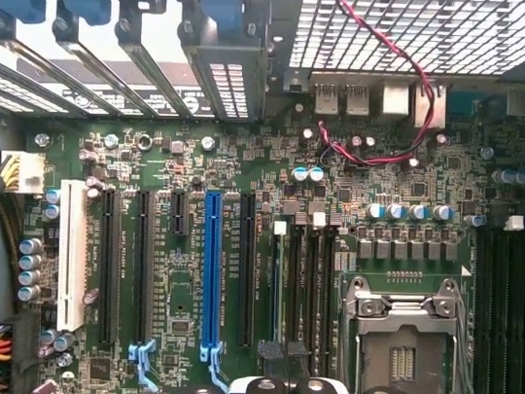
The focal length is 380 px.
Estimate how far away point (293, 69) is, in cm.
20.0
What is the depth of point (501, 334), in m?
0.23
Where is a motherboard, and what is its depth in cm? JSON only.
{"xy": [203, 242], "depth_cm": 22.8}
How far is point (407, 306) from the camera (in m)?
0.23
